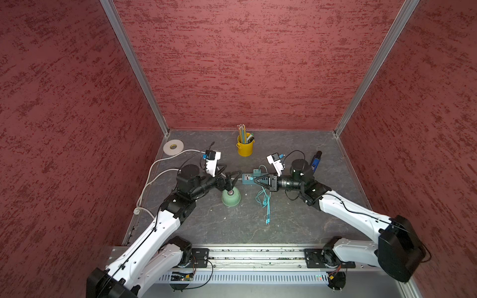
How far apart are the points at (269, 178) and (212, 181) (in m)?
0.223
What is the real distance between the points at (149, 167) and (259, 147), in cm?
67.0
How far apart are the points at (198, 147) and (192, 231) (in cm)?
50.9
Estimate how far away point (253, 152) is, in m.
1.118
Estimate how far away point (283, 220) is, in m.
0.861
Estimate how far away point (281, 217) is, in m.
0.870
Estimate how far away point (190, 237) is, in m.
0.813
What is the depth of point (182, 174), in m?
0.548
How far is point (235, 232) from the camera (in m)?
0.823
